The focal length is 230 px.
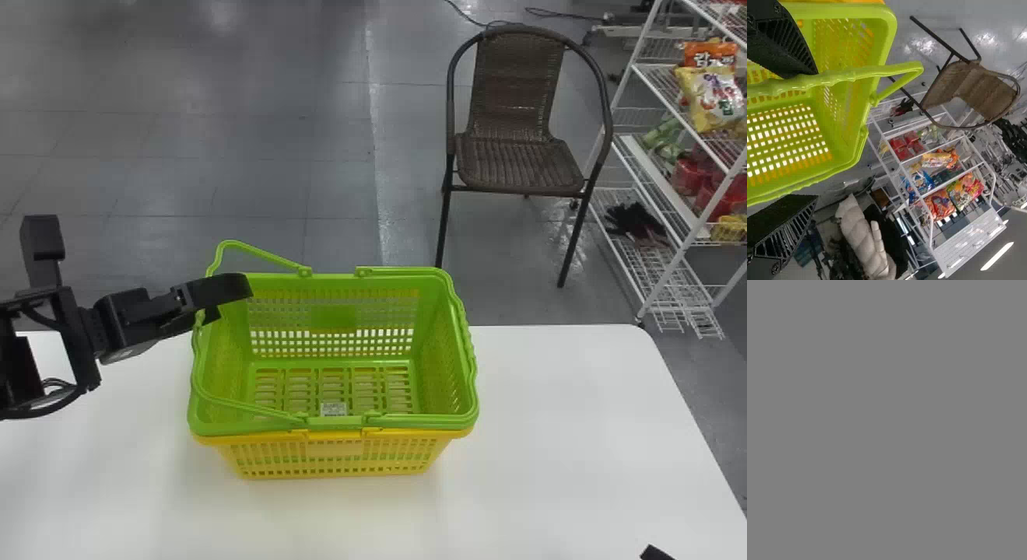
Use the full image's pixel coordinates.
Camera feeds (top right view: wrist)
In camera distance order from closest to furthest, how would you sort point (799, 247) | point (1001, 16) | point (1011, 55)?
point (1001, 16) < point (1011, 55) < point (799, 247)

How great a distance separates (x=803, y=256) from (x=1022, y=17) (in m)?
4.486

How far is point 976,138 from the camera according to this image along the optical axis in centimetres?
434.5

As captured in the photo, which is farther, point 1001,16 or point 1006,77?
point 1001,16

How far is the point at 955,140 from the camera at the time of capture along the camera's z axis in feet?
6.248

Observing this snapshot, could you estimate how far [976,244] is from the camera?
1.709 metres

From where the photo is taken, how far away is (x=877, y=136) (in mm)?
2609

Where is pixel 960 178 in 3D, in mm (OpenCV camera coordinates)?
(631, 327, 1929)

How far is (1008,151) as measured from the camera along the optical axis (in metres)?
3.523

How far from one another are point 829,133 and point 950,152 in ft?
5.340

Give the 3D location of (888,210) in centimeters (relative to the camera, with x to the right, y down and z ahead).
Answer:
(4.1, 125.4, 409.8)

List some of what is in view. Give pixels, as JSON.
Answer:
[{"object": "handle", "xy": [859, 71]}]

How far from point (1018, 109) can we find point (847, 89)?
5.895 metres

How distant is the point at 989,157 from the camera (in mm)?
3547

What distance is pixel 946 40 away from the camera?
72.36 inches

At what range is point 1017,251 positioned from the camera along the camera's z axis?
5.267m

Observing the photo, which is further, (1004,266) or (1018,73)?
(1004,266)

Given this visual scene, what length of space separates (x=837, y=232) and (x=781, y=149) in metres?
3.102
